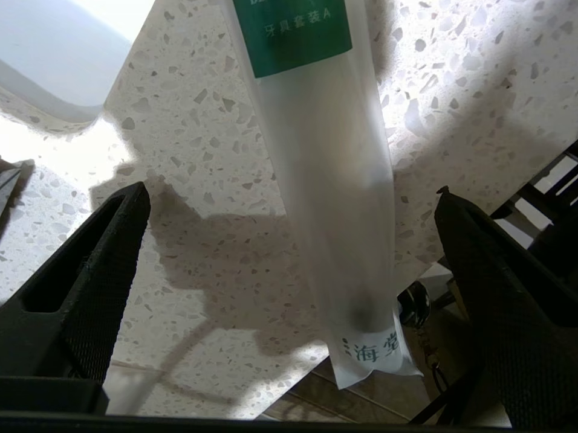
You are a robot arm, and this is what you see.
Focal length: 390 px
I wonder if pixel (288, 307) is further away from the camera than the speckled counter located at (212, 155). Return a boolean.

true

